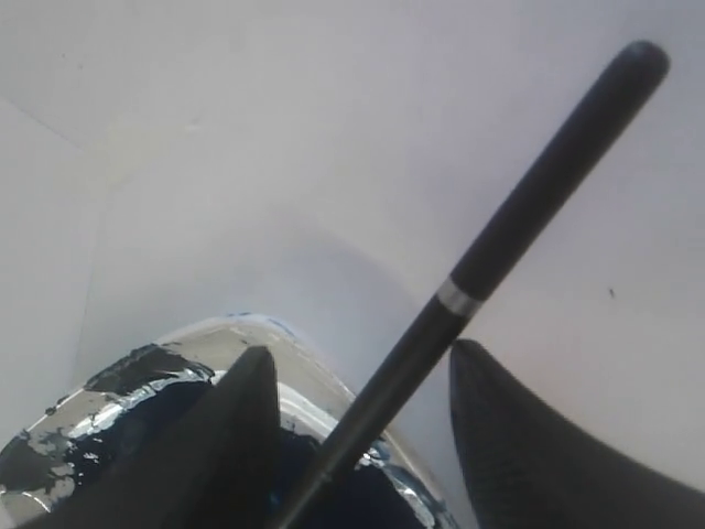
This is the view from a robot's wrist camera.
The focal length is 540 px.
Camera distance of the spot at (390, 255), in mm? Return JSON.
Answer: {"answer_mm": 168}
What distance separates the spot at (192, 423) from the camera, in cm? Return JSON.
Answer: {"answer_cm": 9}
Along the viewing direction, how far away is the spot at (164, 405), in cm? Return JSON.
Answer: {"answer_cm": 21}
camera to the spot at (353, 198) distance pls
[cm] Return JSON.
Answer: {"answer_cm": 17}
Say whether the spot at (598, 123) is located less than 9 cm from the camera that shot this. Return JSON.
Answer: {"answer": false}
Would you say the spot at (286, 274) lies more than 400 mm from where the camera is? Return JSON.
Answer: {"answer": false}
